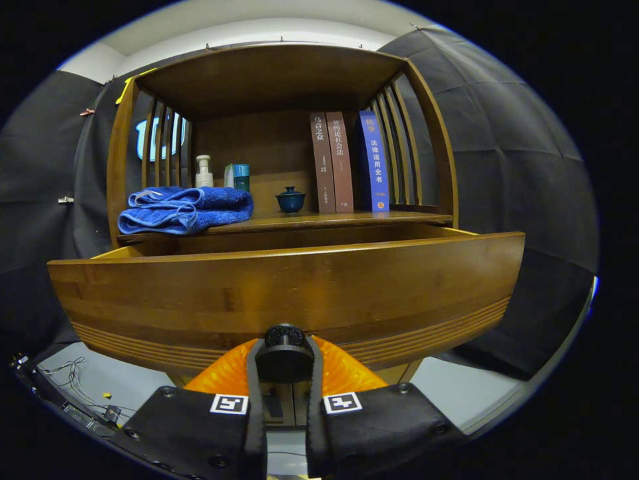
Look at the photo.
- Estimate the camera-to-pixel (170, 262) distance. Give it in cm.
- approximately 11.5 cm
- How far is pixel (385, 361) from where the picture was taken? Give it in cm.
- approximately 15.1 cm
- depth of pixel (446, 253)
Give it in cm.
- approximately 14.5 cm
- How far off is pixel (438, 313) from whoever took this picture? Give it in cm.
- approximately 15.3 cm
